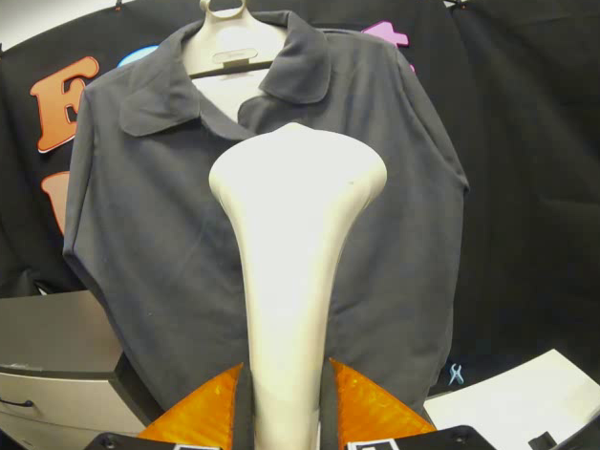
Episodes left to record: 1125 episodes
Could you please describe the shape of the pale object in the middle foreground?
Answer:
It has a long, narrow body that flares into a wide, rounded top.
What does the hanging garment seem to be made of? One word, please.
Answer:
Fabric
What's the depth to the spot at (291, 262)? No need to be exact. Answer in a sentence.
Answer:
The distance from the camera to the spot at (291, 262) is 128mm.
Report the point-to-point distance between the spot at pixel (367, 300) and the grey drawer cabinet at (49, 358). No need to be exact. Answer in a sentence.
Answer:
The spot at pixel (367, 300) and the grey drawer cabinet at (49, 358) are 460mm apart.
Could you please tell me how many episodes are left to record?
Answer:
1125 episodes
distance from camera to the dark grey collared shirt at (162, 216)? No need to be exact. Answer in a sentence.
Answer:
In this image, the depth of the dark grey collared shirt at (162, 216) is roughly 306mm.
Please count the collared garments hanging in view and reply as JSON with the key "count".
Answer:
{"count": 1}
nearer the camera? the grey drawer cabinet at (49, 358) or the spot at pixel (542, 198)
Answer in a sentence.
Answer:
Of the grey drawer cabinet at (49, 358) and the spot at pixel (542, 198), the shallower in depth is the grey drawer cabinet at (49, 358).
